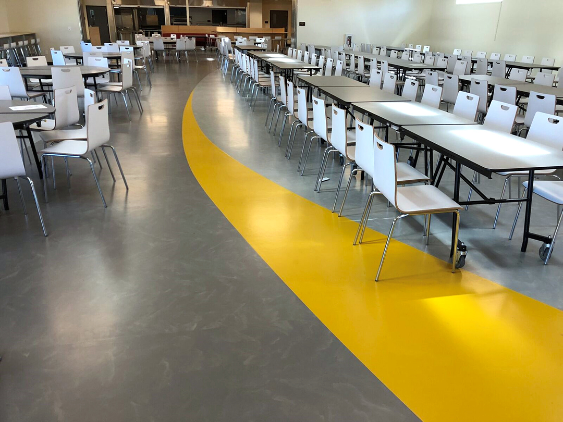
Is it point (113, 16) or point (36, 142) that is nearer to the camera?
point (36, 142)

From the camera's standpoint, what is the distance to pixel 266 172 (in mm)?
4855

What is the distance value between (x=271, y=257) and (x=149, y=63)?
13.3 meters

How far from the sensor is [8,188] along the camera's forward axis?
422 centimetres

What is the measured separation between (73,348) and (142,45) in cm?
1178

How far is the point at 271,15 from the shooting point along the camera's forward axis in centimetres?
2317

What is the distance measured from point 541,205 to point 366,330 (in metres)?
2.73

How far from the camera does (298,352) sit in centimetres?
225

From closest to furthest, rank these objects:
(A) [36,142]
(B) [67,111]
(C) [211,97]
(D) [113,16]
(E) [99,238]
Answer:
1. (E) [99,238]
2. (B) [67,111]
3. (A) [36,142]
4. (C) [211,97]
5. (D) [113,16]

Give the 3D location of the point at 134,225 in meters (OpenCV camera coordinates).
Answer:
(-1.23, 0.12, 3.57)

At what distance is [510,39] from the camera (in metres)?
11.8

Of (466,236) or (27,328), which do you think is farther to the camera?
(466,236)

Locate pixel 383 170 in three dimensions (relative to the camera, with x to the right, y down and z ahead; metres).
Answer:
(0.68, -0.27, 2.82)

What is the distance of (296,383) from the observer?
2.05m

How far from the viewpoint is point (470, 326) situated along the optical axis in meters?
2.46

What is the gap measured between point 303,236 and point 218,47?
1470 centimetres

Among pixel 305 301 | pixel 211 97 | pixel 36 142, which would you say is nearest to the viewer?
pixel 305 301

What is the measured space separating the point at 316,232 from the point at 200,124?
4.01m

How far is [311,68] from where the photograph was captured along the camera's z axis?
770 cm

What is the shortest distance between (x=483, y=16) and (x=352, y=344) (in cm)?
1377

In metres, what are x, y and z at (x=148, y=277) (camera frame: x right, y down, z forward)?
(-0.89, 0.45, 2.86)

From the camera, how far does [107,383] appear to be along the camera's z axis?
2020 mm
